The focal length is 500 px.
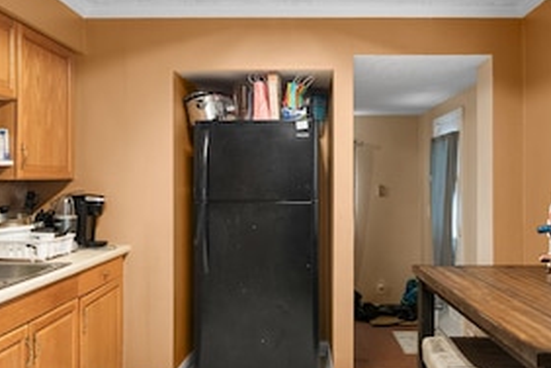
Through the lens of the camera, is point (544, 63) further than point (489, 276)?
Yes

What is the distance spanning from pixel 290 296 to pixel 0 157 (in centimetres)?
180

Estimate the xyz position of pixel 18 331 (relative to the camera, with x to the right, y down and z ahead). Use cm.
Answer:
(-102, 59, 207)

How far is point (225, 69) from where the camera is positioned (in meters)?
3.25

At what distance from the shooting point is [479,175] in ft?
10.9

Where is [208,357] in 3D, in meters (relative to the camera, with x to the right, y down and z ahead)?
(-0.42, 1.11, 3.21)

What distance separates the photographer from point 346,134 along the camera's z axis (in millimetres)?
3229

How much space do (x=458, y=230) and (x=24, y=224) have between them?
3.38m

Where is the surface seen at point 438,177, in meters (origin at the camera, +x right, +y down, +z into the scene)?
(1.64, -0.07, 4.86)

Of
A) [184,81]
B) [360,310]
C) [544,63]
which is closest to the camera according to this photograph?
[544,63]

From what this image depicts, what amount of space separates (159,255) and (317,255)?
1023mm

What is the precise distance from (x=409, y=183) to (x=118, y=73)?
11.3 feet

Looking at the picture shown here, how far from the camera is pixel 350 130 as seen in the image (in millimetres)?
3271

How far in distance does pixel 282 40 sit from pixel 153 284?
1.79 metres

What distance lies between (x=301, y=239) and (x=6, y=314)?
169 cm

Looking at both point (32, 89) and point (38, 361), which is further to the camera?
point (32, 89)

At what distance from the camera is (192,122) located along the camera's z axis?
11.6 feet

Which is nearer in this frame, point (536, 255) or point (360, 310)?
point (536, 255)

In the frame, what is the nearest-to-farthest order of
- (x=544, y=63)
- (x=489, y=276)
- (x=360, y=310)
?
(x=489, y=276), (x=544, y=63), (x=360, y=310)

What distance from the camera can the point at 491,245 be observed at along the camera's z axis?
3.15m

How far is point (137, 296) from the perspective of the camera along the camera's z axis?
3280mm

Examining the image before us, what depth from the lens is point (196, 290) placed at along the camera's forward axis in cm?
327

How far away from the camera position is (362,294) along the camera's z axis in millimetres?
5411
